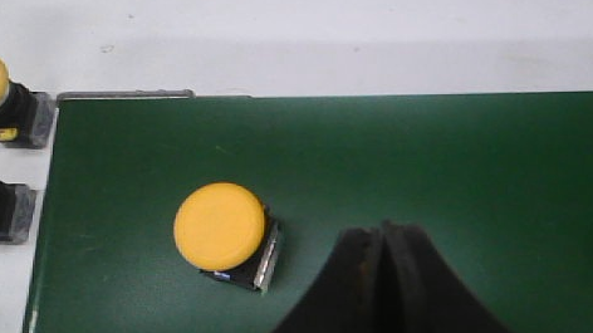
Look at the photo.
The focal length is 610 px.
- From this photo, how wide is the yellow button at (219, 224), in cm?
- 4.2 cm
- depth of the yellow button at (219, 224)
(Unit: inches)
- 11.4 in
